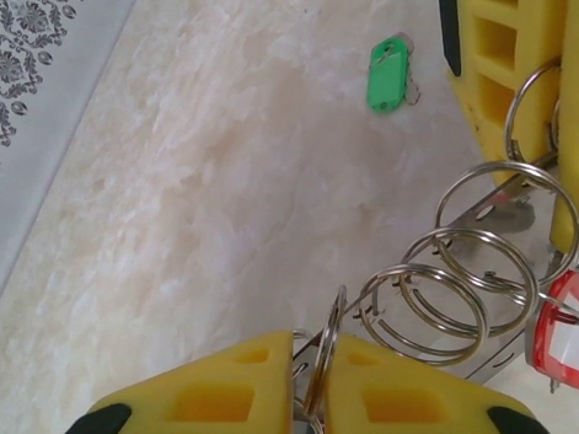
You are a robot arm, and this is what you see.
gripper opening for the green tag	2.4 centimeters
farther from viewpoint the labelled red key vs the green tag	The green tag
